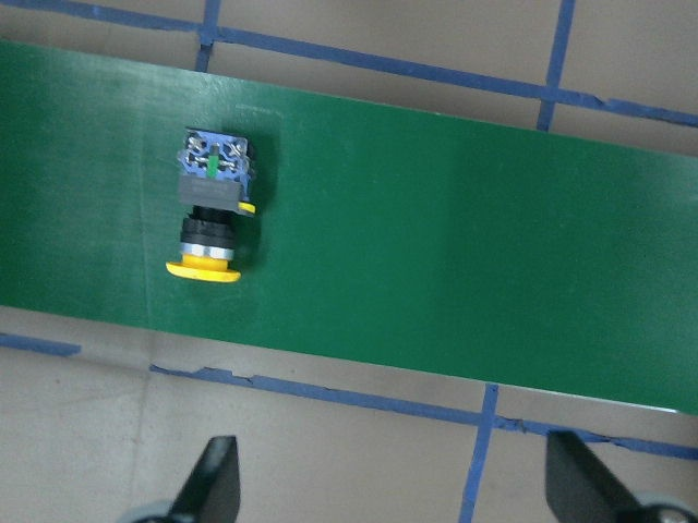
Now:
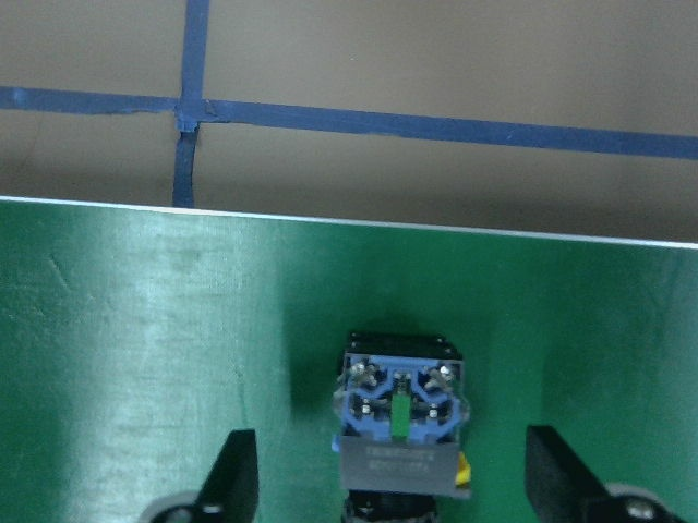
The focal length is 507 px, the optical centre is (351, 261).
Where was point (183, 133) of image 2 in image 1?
[202, 45]
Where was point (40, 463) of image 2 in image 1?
[105, 215]
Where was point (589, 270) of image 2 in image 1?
[427, 131]
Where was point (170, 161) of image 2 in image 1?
[192, 64]
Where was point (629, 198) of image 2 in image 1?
[483, 118]
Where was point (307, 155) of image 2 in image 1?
[281, 69]
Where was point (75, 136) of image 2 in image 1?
[131, 41]
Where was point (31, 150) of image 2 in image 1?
[101, 47]
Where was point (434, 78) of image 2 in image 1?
[366, 29]
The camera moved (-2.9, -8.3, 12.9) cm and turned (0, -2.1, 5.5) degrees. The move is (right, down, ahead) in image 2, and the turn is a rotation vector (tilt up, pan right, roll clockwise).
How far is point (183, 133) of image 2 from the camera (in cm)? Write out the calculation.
In image 1: (202, 45)
Lens distortion: small
With the camera's turn undone = (202, 45) rotated by (0, 2.1, -5.5) degrees = (202, 62)
Parallax in y = 62 - 133 = -71 px
Pixels from centre = 62 - 261 = -199 px
Depth = (focal length * move down - pixels from centre * move ahead) / parallax = (507 * (-8.3) - (-199) * 12.9) / (-71) = (-4208.1 - (-2567.1)) / (-71) = -1641 / (-71) = 23.1 cm
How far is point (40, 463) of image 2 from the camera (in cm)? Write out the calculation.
In image 1: (105, 215)
Lens distortion: small
With the camera's turn undone = (105, 215) rotated by (0, 2.1, -5.5) degrees = (124, 238)
Parallax in y = 238 - 463 = -225 px
Pixels from centre = 238 - 261 = -23 px
Depth = (focal length * move down - pixels from centre * move ahead) / parallax = (507 * (-8.3) - (-23) * 12.9) / (-225) = (-4208.1 - (-296.7)) / (-225) = -3911.4 / (-225) = 17.4 cm
